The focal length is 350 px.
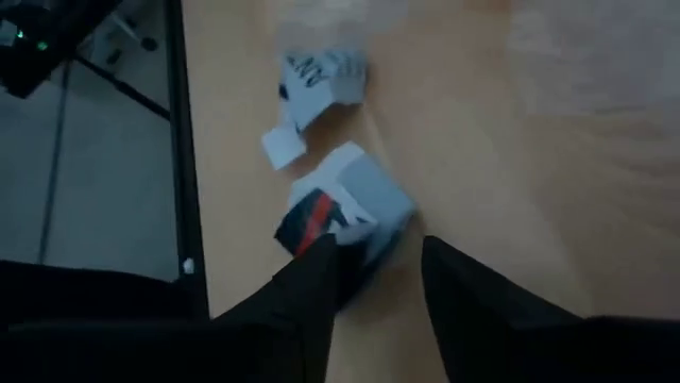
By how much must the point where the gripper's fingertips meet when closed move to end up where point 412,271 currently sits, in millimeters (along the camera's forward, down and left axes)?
(24, 12, -16)

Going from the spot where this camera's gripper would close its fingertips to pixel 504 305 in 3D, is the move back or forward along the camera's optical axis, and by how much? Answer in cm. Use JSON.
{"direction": "back", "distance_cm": 4.5}

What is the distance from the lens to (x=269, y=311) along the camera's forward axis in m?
0.063

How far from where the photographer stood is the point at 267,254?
0.170 metres

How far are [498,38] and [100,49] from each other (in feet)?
8.713

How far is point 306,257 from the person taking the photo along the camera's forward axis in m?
0.088

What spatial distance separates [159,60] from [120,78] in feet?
1.226

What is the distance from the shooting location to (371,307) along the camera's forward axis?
0.137m

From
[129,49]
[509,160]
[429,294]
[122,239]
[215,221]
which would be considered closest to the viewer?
[429,294]

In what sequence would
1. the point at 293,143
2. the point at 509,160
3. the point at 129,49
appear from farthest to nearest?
the point at 129,49, the point at 293,143, the point at 509,160

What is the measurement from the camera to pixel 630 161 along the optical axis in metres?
0.109

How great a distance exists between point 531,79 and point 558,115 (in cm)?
1.8

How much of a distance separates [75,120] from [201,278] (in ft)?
8.404

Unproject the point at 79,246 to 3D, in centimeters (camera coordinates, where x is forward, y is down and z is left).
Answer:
(167.6, 25.9, 129.0)

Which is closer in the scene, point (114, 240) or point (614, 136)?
point (614, 136)

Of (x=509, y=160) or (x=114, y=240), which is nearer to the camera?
(x=509, y=160)

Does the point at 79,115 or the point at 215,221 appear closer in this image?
the point at 215,221

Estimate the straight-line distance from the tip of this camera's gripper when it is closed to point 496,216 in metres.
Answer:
0.048

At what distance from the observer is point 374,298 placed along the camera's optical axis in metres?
0.137

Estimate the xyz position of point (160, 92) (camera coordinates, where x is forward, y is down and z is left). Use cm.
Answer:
(172.5, -50.7, 91.3)

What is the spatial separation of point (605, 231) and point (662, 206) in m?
0.016

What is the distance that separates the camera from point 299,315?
0.201ft

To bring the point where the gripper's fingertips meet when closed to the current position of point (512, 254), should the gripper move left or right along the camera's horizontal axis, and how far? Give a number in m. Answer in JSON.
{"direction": "right", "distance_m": 0.047}

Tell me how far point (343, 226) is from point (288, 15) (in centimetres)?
15.3

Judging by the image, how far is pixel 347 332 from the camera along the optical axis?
13.8 cm

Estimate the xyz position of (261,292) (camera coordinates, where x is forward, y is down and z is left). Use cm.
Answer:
(7.0, 2.0, 1.6)

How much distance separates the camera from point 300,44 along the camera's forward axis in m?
0.201
